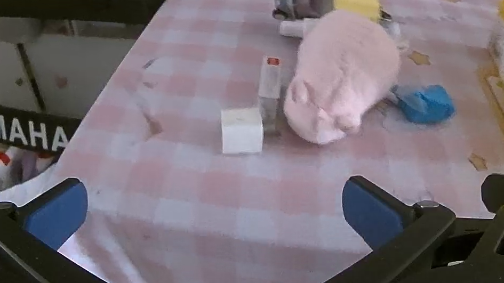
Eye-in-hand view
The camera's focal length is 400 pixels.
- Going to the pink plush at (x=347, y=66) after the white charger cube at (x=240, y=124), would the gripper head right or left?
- Right
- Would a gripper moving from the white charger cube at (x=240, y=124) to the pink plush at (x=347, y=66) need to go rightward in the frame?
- Yes
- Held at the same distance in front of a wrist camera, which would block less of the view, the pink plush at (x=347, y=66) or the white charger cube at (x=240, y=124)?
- The white charger cube
